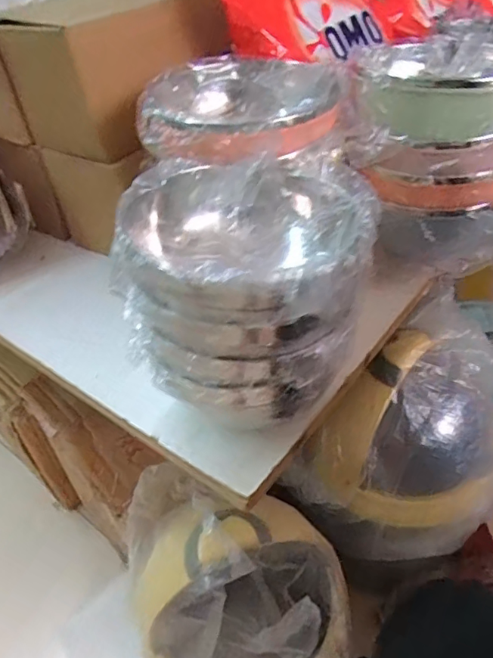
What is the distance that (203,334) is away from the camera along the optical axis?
0.28 metres

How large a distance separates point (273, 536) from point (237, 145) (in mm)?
348

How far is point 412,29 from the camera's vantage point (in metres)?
0.65

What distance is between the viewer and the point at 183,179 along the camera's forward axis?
0.36 m

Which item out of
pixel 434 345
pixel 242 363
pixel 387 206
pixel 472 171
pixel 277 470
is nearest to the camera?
pixel 242 363

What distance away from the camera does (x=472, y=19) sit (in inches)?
22.08

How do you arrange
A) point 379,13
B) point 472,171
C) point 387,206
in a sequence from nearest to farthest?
1. point 472,171
2. point 387,206
3. point 379,13

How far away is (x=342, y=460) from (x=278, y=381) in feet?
0.89

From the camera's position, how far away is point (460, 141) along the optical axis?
0.40 metres

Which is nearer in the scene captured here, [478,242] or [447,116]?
[447,116]

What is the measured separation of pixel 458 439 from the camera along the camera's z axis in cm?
51.7

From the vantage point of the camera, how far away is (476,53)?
1.588 ft

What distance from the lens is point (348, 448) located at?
1.741 ft

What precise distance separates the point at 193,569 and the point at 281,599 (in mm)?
109

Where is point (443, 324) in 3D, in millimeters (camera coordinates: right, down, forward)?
(225, -6, 560)

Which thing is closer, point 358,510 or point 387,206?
point 387,206

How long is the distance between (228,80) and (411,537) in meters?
0.53

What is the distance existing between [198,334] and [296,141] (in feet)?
0.60

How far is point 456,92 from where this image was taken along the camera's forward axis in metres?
0.38

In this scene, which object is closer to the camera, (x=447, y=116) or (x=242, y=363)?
(x=242, y=363)

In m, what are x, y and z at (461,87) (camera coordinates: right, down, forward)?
(0.163, -0.183, 0.371)

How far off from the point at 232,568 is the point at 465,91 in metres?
0.43

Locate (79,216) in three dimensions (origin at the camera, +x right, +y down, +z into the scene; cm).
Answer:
(-19.8, -13.3, 58.1)
